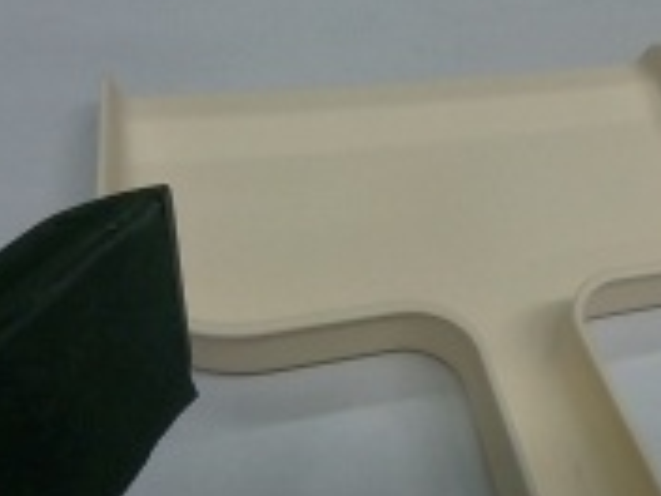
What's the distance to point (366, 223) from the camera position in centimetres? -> 22.1 centimetres
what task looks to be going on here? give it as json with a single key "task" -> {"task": "reaching toward or handling a cream plastic piece"}
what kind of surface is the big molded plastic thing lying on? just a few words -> a plain pale grey surface
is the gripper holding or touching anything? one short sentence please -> nothing is clearly held, but the dark finger overlaps the edge of a pale plastic piece and may be touching it.
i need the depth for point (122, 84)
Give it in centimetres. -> 26.2 centimetres
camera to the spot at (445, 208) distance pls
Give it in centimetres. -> 22.5 centimetres
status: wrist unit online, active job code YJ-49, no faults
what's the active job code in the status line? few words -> YJ-49
